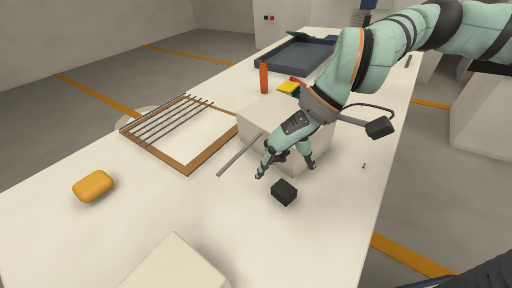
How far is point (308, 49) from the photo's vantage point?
119.3cm

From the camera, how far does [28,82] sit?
3.707 metres

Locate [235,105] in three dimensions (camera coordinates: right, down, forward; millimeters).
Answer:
(-83, -156, 798)

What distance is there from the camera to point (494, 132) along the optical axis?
151.5 cm

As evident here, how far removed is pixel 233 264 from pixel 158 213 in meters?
0.217

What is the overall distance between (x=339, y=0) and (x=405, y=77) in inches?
94.65

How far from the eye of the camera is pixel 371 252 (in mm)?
1173

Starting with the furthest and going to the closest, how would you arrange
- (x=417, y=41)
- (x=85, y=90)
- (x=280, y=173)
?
(x=85, y=90) → (x=280, y=173) → (x=417, y=41)

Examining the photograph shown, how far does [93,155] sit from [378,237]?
1.512 meters

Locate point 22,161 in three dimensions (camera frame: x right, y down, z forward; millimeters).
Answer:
(-2405, 180, 2033)

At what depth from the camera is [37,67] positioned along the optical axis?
3.734 metres

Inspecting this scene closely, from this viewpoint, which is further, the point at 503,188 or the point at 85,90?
the point at 85,90

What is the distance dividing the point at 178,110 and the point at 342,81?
68.2 centimetres

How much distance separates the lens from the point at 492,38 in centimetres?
33.0

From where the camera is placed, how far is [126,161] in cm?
60.3

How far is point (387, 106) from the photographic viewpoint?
713 mm

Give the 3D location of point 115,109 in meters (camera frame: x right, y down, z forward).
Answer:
(-1.919, -0.471, 2.696)

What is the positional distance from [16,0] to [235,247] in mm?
5545

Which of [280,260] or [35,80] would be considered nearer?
[280,260]

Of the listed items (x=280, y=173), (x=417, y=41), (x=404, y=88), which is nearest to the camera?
(x=417, y=41)

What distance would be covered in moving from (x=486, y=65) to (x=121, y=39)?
19.984 ft

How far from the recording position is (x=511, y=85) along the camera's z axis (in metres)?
1.325

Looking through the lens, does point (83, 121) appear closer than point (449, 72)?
Yes
